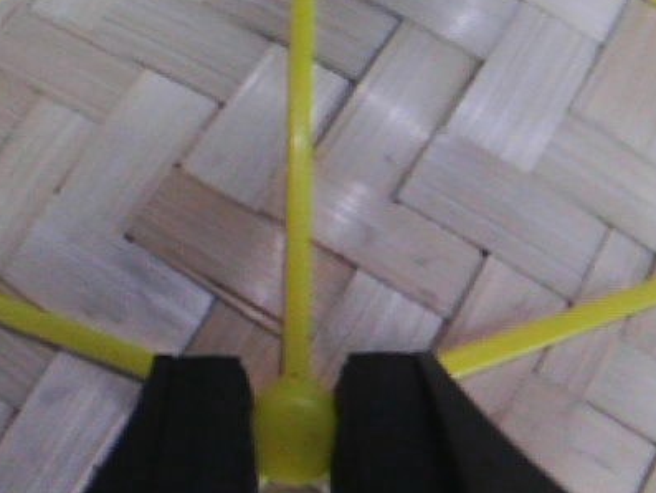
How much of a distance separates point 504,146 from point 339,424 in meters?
0.06

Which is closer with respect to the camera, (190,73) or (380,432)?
(380,432)

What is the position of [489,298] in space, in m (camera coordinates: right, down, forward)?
(0.027, 0.009, 0.137)

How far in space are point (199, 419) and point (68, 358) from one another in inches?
1.84

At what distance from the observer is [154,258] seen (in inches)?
5.31

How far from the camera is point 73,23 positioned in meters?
0.15

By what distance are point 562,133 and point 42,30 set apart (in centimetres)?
9.7

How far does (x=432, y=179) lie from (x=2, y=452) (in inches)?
3.30

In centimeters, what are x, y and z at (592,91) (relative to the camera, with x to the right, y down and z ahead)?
(4.7, -2.8, 14.8)

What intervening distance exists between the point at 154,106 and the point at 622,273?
0.09m

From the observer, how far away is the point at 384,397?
0.347ft

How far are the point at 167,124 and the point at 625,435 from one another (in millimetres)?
91

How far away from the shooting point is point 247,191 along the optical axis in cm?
13.7

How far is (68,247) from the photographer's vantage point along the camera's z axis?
13.7cm

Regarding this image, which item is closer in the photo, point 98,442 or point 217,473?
point 217,473

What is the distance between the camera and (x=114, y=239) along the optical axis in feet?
0.45

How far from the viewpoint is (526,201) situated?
0.463 ft

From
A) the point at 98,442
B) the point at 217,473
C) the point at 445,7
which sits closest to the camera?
the point at 217,473

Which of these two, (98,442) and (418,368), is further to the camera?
(98,442)

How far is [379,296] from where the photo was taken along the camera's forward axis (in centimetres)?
13.6

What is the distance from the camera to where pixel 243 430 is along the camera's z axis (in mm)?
97

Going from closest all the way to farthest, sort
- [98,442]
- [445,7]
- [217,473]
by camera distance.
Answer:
[217,473] < [98,442] < [445,7]

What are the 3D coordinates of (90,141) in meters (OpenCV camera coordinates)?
(-0.042, -0.019, 0.142)
